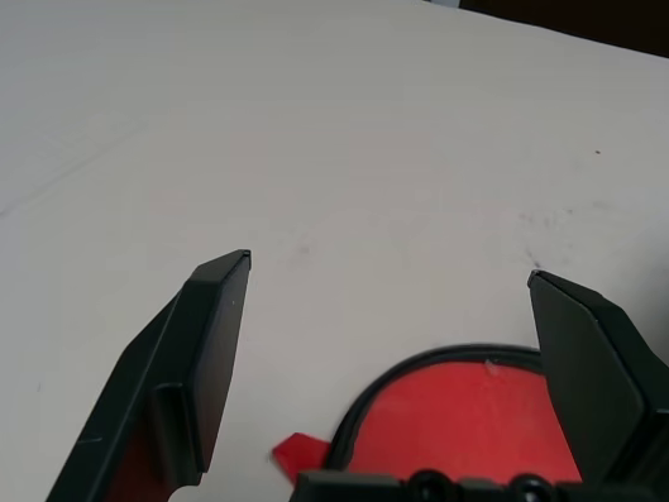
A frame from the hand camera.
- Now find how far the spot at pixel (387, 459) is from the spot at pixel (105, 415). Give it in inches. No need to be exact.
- I'd say 9 in.
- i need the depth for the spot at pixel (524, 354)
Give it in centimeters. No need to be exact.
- The spot at pixel (524, 354) sits about 31 cm away.
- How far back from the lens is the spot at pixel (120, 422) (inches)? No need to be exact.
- Close to 3 in.
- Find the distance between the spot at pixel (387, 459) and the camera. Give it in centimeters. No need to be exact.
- Its depth is about 27 cm.
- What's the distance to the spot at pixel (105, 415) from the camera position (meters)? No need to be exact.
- 0.07 m.
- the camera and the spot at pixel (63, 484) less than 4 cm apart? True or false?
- False
